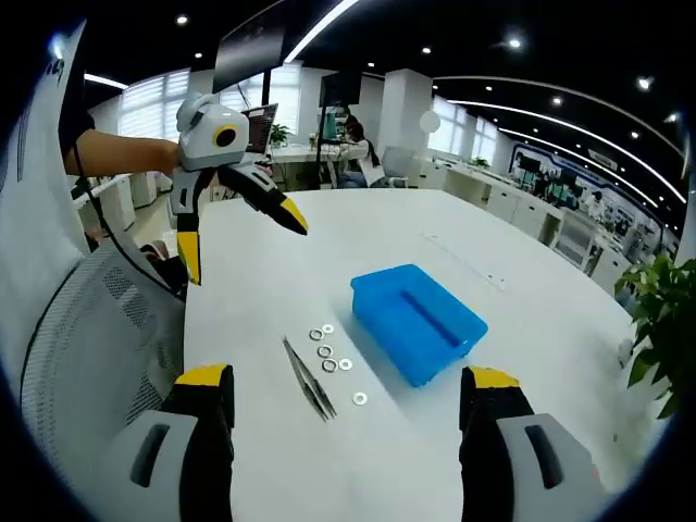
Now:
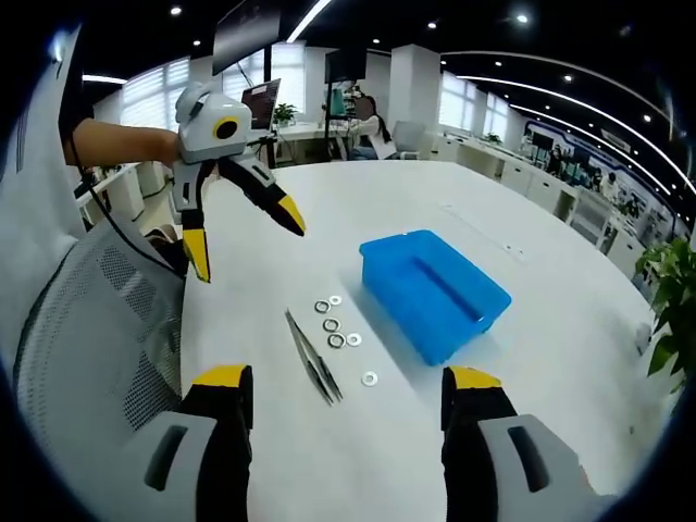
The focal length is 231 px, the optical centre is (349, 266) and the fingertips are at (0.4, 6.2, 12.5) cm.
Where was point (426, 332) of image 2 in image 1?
[410, 357]
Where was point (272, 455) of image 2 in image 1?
[269, 466]
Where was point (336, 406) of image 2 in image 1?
[331, 422]
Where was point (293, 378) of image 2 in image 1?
[291, 399]
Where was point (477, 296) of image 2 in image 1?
[457, 324]
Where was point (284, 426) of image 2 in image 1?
[284, 441]
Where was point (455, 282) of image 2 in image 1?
[437, 312]
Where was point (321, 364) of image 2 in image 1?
[317, 386]
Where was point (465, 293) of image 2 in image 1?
[446, 322]
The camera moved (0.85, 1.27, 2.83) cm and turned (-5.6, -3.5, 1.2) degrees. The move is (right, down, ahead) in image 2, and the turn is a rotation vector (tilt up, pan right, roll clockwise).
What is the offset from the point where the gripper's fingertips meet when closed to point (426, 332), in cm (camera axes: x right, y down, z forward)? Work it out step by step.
Match in image 1: (410, 357)
Lens distortion: small
Corrected for the turn = (410, 357) rotated by (5.6, 3.5, -1.2) degrees = (425, 332)
Disparity in x = 425 - 426 = -1 px, too small to triangulate
Depth by eye: about 20.4 cm
Right of the camera: about 7.3 cm
Down from the camera: about 6.3 cm
Offset = (right, down, depth) - fingertips = (7.3, 6.3, 20.4) - (0.4, 6.2, 12.5) = (6.9, 0.1, 7.9) cm
Would closing now pinch that exact spot? no
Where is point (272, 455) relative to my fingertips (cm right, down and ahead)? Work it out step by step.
Match in image 1: (269, 466)
Lens distortion: too large to triangulate
Depth by eye: about 13.4 cm
Right of the camera: about -6.4 cm
Down from the camera: about 15.6 cm
Offset = (right, down, depth) - fingertips = (-6.4, 15.6, 13.4) - (0.4, 6.2, 12.5) = (-6.8, 9.4, 0.9) cm
Would closing now pinch that exact spot? no
